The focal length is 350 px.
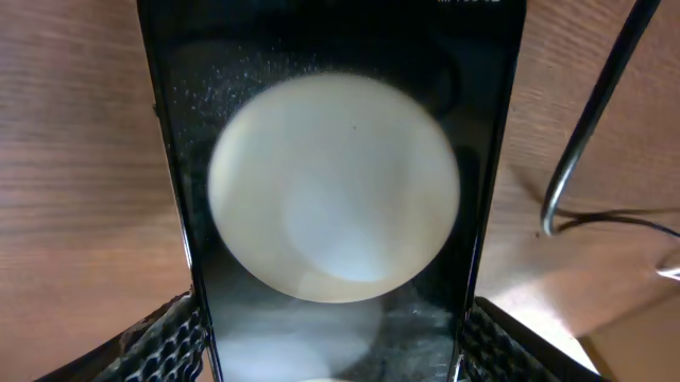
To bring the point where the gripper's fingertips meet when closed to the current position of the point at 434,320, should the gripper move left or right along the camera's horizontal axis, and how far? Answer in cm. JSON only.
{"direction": "right", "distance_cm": 2.7}

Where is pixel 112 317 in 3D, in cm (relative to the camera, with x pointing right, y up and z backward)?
(-10.7, -5.9, -16.0)

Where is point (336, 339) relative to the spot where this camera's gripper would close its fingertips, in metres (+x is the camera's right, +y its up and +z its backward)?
(0.000, -0.007, 0.001)

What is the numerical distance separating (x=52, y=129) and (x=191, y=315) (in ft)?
0.20

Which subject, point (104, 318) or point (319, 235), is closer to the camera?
point (319, 235)

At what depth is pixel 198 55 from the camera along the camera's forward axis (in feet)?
0.21

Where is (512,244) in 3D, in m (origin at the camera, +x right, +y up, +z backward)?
(0.116, -0.035, -0.230)

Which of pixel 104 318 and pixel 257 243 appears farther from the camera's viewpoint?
pixel 104 318

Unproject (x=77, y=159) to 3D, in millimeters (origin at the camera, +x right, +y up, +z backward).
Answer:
(-74, 9, -95)

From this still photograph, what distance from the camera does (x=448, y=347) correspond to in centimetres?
9.9

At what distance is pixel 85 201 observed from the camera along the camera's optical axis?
0.350 ft

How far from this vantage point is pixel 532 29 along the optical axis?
106mm

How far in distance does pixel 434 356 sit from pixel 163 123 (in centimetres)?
9.4

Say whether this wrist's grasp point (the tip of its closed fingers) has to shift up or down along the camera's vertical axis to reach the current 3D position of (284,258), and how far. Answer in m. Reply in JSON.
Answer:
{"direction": "up", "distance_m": 0.018}

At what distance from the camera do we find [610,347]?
0.72 metres

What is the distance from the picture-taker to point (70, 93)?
3.24 inches

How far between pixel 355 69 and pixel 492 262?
0.716 feet

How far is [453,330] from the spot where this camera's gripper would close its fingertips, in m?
0.03

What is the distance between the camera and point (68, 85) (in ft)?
0.27

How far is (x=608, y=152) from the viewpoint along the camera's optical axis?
17.4 cm

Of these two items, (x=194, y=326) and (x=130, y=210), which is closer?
(x=194, y=326)

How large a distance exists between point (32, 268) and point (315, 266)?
4.39 inches

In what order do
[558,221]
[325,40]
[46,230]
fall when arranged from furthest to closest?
[558,221] → [46,230] → [325,40]

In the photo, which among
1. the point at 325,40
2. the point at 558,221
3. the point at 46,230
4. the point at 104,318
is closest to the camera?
the point at 325,40

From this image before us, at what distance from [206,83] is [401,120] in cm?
4.0

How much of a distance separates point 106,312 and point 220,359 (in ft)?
0.31

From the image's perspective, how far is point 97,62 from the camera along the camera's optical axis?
0.08 m
